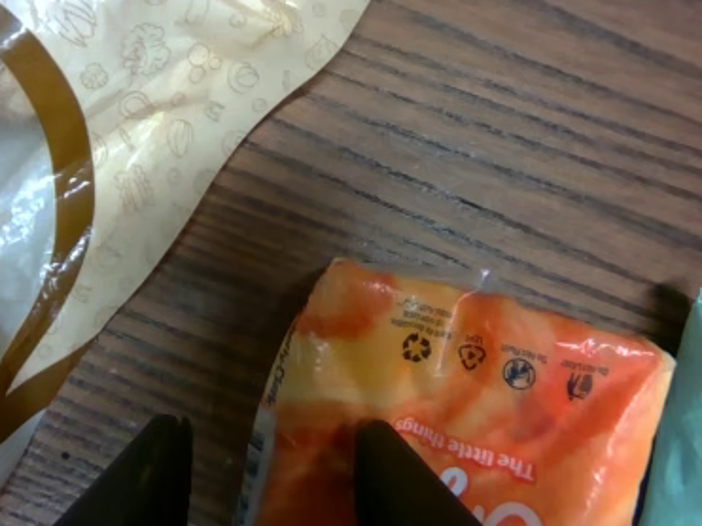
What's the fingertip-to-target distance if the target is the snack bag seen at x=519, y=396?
I estimate 37 millimetres.

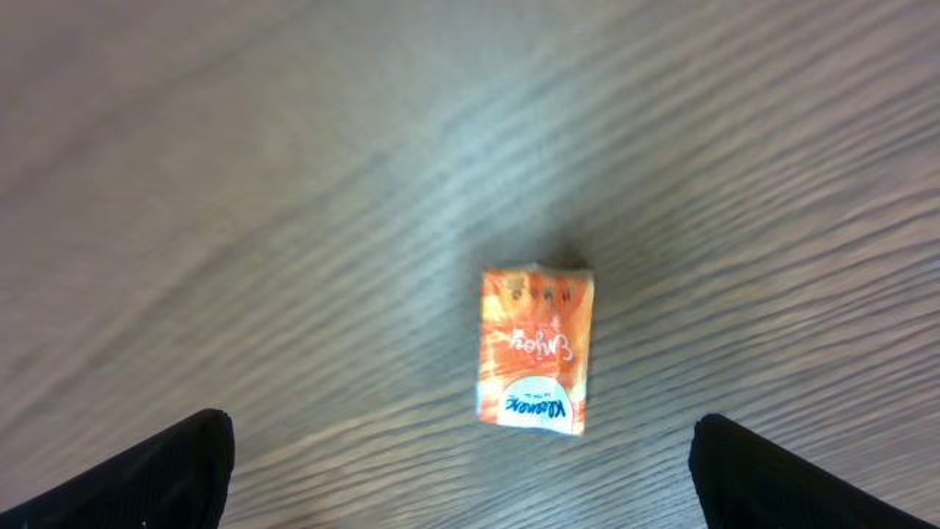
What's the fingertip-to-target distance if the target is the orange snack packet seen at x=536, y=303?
I estimate 125 millimetres.

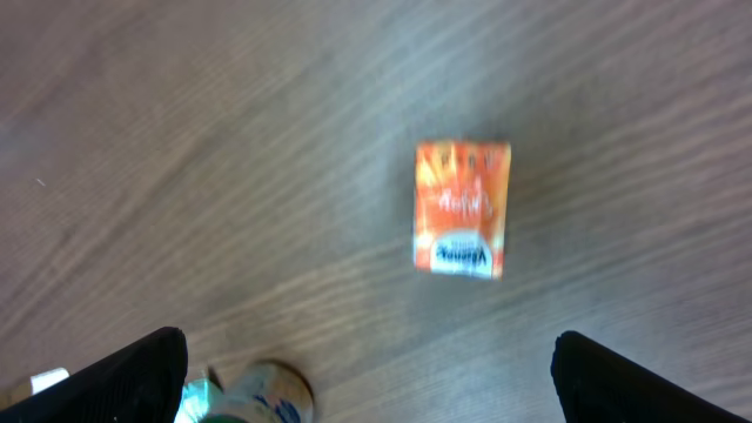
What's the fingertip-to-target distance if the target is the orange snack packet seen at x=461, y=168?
I estimate 133 millimetres.

